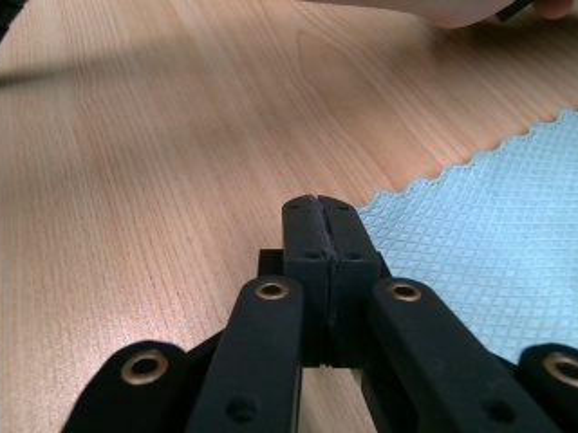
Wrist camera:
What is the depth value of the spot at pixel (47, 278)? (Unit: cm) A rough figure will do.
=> The spot at pixel (47, 278) sits about 12 centimeters away.
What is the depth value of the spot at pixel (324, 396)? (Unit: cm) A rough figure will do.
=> The spot at pixel (324, 396) sits about 10 centimeters away.
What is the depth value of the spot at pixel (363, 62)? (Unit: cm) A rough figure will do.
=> The spot at pixel (363, 62) sits about 17 centimeters away.
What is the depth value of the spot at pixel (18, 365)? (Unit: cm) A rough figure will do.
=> The spot at pixel (18, 365) sits about 10 centimeters away.
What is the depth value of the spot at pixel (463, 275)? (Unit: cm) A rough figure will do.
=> The spot at pixel (463, 275) sits about 12 centimeters away.
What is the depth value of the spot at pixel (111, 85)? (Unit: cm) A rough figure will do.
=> The spot at pixel (111, 85) sits about 17 centimeters away.
